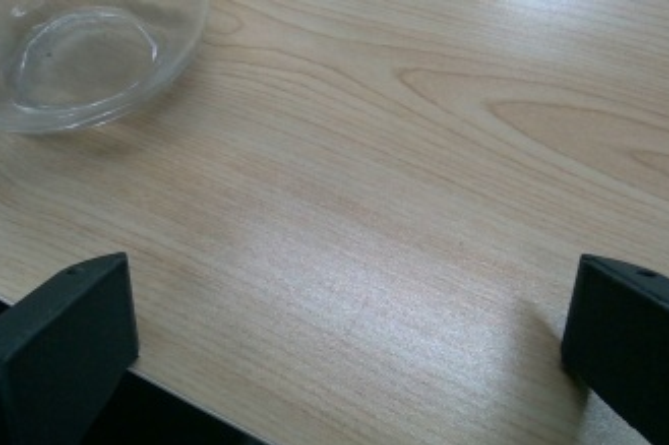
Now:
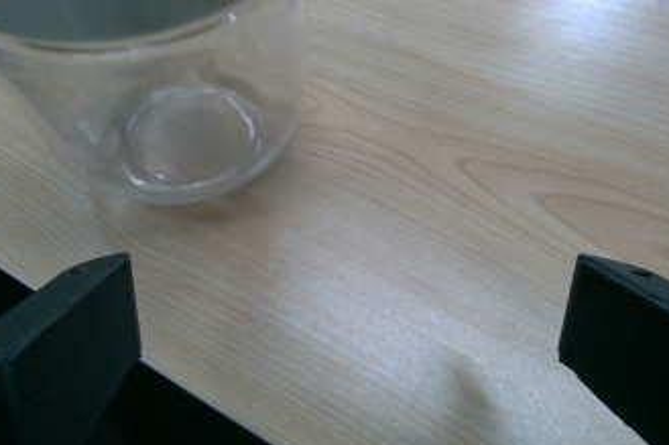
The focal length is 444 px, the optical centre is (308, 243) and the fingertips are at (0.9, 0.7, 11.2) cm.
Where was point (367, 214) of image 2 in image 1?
[292, 134]
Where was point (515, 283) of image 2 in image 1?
[464, 197]
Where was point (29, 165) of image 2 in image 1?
out of view
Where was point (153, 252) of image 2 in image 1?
[44, 193]
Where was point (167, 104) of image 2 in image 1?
[63, 34]
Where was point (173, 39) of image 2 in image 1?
out of view
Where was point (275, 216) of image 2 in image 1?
[186, 144]
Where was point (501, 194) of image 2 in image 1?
[446, 104]
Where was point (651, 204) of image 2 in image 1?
[614, 104]
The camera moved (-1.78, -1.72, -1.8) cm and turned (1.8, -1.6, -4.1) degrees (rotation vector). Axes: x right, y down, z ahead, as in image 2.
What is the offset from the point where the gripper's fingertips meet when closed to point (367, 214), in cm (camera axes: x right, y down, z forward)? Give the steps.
Same point in image 1: (292, 134)
Lens distortion: small
Corrected for the turn = (292, 134) rotated by (-1.8, 1.6, 4.1) degrees = (312, 148)
Shift in y = 148 − 214 = -66 px
Pixels from centre = 148 − 243 = -95 px
Depth = (focal length × move down − pixels from centre × move ahead) ÷ shift = (444 × (-1.72) − (-95) × (-1.8)) ÷ (-66) = (-763.68 − 171) ÷ (-66) = -934.68 ÷ (-66) = 14.2 cm
Right of the camera = (x − centre x) × depth ÷ focal length = (367 − 308) × 14.2 ÷ 444 = 1.9 cm
Down from the camera = (y − centre y) × depth ÷ focal length = (214 − 243) × 14.2 ÷ 444 = -0.9 cm
From the fingertips = (right, down, depth) − fingertips = (1.9, -0.9, 14.2) − (0.9, 0.7, 11.2) = (1.0, -1.6, 3.0) cm
Would closing now pinch that exact spot? no
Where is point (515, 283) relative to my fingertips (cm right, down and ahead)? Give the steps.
Same point in image 1: (464, 197)
Lens distortion: small
Corrected for the turn = (464, 197) rotated by (-1.8, 1.6, 4.1) degrees = (480, 222)
Shift in y = 222 − 283 = -61 px
Pixels from centre = 222 − 243 = -21 px
Depth = (focal length × move down − pixels from centre × move ahead) ÷ shift = (444 × (-1.72) − (-21) × (-1.8)) ÷ (-61) = (-763.68 − 37.8) ÷ (-61) = -801.48 ÷ (-61) = 13.1 cm
Right of the camera = (x − centre x) × depth ÷ focal length = (515 − 308) × 13.1 ÷ 444 = 6.1 cm
Down from the camera = (y − centre y) × depth ÷ focal length = (283 − 243) × 13.1 ÷ 444 = 1.2 cm
From the fingertips = (right, down, depth) − fingertips = (6.1, 1.2, 13.1) − (0.9, 0.7, 11.2) = (5.2, 0.5, 1.9) cm
Would closing now pinch that exact spot? no
